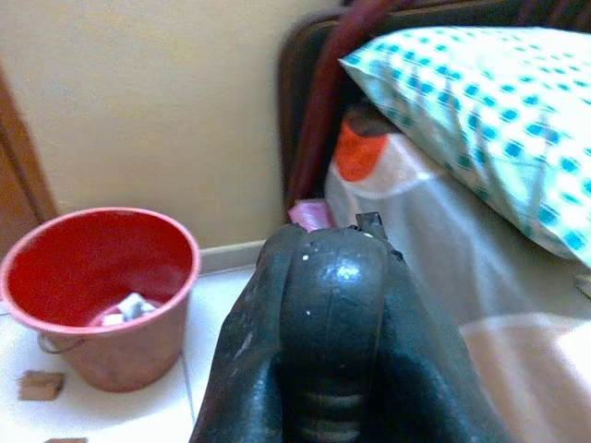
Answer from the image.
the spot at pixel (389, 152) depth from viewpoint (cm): 50.7
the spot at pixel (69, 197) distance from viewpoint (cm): 70.3
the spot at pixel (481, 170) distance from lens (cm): 38.4
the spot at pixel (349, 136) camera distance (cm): 57.0
